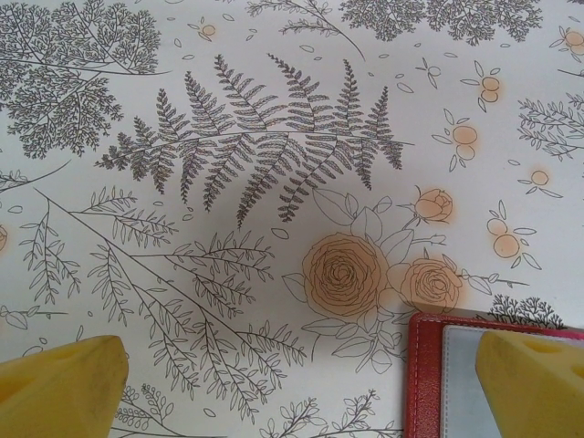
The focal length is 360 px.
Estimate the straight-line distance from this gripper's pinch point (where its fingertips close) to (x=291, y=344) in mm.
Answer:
69

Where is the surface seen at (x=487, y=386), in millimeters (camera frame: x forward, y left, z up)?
(90, -49, -43)

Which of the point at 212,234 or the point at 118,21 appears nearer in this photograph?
the point at 212,234

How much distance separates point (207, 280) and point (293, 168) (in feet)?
0.229

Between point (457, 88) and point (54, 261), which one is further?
point (457, 88)

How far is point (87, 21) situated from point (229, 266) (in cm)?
17.3

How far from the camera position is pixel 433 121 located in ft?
0.623

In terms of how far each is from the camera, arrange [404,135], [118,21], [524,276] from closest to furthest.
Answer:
1. [524,276]
2. [404,135]
3. [118,21]

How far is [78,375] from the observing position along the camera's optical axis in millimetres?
75

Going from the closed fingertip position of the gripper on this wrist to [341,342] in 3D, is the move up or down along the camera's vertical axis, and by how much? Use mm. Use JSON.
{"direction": "down", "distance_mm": 21}

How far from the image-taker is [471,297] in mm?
164

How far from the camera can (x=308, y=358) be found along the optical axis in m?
0.157

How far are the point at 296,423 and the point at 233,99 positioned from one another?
16.2 centimetres

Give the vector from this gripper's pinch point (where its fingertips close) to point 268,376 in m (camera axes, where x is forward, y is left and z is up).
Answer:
(0.062, 0.013, -0.034)

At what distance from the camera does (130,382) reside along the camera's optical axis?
15.5cm

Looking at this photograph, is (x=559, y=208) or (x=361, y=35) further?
(x=361, y=35)

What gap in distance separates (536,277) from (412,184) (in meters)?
0.072

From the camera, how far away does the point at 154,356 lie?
0.158 m

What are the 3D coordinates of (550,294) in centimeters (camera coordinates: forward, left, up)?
(16.5, -12.0, -3.5)

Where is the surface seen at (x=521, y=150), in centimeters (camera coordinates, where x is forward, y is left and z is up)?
(18.5, -11.9, 3.7)

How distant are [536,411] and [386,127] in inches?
5.77

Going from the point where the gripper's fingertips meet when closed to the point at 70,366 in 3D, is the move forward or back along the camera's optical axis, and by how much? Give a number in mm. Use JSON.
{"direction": "back", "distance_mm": 20}

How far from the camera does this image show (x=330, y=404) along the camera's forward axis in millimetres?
152

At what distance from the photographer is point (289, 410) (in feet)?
0.497

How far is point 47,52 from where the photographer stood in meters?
0.203

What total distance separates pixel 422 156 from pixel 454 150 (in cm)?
1.8

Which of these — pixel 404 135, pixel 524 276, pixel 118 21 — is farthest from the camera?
pixel 118 21
